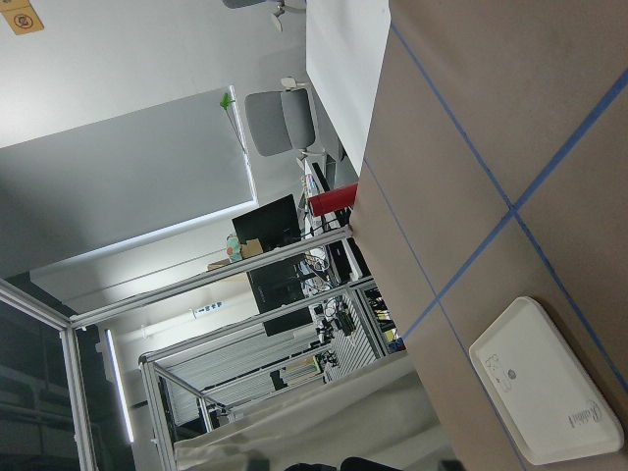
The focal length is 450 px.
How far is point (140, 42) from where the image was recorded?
279.0 cm

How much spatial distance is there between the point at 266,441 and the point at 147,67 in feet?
7.882

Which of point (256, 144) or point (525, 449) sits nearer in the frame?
point (525, 449)

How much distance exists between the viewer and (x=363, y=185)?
1.232 meters

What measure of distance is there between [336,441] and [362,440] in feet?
0.340

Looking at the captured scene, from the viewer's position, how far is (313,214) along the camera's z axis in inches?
54.64

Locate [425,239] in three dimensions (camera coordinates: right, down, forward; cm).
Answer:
(23.1, 1.2, 95.2)

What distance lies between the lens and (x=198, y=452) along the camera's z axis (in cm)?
169.3

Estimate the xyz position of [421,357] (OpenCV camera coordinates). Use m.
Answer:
(0.286, 0.334, 1.224)

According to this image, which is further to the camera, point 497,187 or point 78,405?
point 78,405

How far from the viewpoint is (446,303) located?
0.951 m

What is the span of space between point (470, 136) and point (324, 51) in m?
0.964

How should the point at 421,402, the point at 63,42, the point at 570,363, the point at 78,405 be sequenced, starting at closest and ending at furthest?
the point at 570,363 < the point at 78,405 < the point at 421,402 < the point at 63,42

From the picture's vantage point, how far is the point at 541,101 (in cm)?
51.5

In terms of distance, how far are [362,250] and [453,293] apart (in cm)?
55.3

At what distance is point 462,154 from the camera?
0.708 metres

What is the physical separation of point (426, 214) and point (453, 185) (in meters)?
0.146

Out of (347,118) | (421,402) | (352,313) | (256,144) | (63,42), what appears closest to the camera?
(347,118)

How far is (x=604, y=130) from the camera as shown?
1.465ft

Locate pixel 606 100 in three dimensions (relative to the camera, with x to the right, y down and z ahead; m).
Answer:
(0.280, -0.128, 0.434)

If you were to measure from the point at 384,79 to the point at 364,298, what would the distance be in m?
1.282

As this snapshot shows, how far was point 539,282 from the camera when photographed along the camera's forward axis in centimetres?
62.6

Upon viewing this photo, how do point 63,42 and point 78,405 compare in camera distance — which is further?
point 63,42
